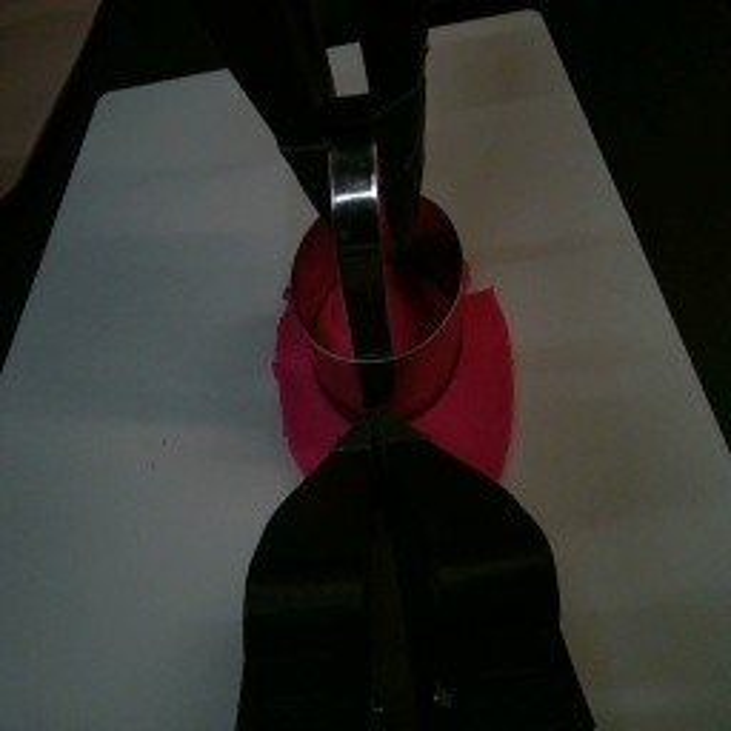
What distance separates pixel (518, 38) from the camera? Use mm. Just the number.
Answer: 253
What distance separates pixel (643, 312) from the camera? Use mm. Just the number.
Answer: 172
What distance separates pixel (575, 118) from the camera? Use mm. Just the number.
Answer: 223
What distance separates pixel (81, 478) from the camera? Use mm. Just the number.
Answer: 167
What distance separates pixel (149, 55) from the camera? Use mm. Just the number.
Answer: 287
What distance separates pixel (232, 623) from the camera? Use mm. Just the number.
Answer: 141
